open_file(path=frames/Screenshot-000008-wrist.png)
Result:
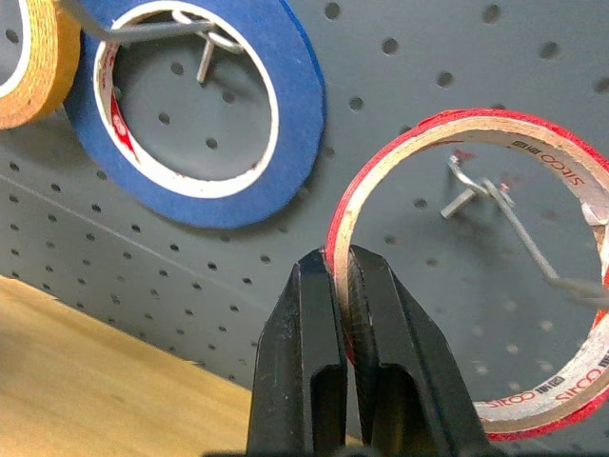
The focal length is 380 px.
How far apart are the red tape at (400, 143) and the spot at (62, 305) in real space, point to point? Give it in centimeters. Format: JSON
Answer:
{"answer_cm": 28.0}
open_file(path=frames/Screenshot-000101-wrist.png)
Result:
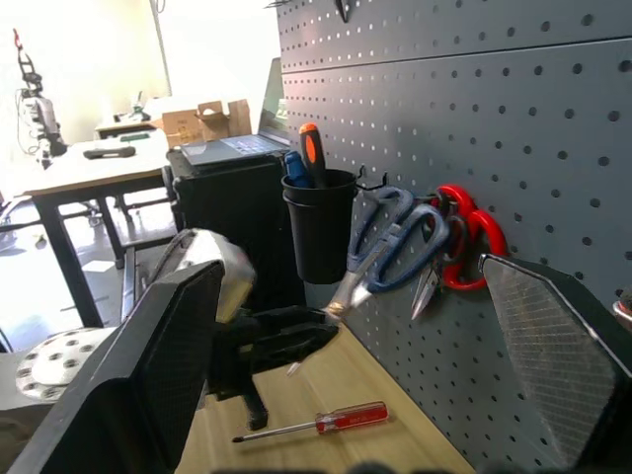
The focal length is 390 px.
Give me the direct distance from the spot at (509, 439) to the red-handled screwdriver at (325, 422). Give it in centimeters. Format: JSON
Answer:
{"answer_cm": 19.3}
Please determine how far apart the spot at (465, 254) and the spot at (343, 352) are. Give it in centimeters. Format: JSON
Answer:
{"answer_cm": 30.4}
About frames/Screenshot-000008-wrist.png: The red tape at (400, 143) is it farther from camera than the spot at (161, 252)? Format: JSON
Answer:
{"answer": false}
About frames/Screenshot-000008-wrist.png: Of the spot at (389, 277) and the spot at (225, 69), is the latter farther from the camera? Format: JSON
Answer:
{"answer": true}
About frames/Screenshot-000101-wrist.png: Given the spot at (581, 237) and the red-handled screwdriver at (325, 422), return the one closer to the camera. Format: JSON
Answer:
{"answer": "spot at (581, 237)"}
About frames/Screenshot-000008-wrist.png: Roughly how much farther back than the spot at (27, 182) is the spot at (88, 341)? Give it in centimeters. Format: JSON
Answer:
{"answer_cm": 5.6}
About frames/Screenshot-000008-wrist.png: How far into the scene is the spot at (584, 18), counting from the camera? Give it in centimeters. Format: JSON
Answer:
{"answer_cm": 12.4}
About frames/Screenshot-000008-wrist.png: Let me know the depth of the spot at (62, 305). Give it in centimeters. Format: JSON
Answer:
{"answer_cm": 27.2}
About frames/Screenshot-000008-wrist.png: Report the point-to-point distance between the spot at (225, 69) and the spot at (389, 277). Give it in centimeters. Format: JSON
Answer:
{"answer_cm": 11.8}
